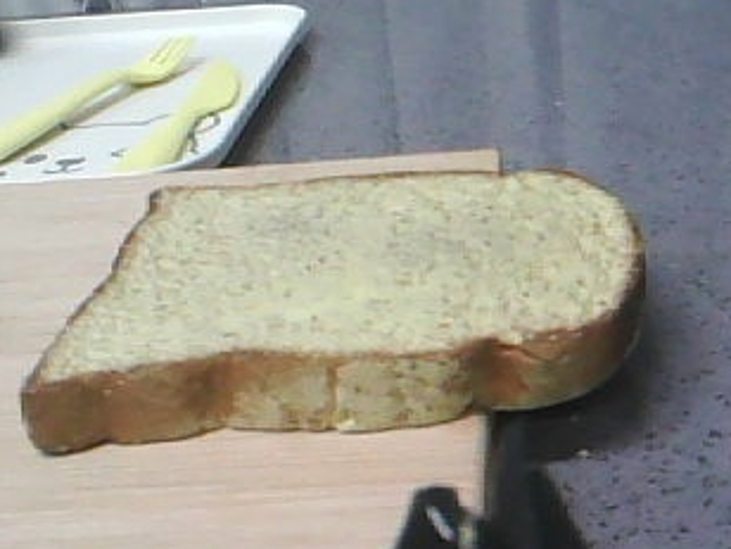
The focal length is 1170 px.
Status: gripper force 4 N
[request] Depth reading at the bread at column 350, row 300?
[reply] 28.5 centimetres.
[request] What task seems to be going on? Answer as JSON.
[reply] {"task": "picking up or placing a slice of bread on a wooden board"}
[request] Which sits in front relative to the camera, pixel column 388, row 148 or pixel column 354, row 497?
[reply] Pixel column 354, row 497.
[request] Could you figure out which of pixel column 141, row 490 and pixel column 202, row 160 is farther away?
[reply] Pixel column 202, row 160.
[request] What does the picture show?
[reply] A thick slice of bread lies on a light wooden board, overhanging its edge, with a white tray holding a yellow fork and knife behind it on a dark speckled surface.
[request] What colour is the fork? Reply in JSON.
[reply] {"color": "yellow"}
[request] does pixel column 103, row 200 sit closer to the lens than pixel column 169, row 212 does
[reply] Nope.
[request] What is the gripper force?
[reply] 4 N
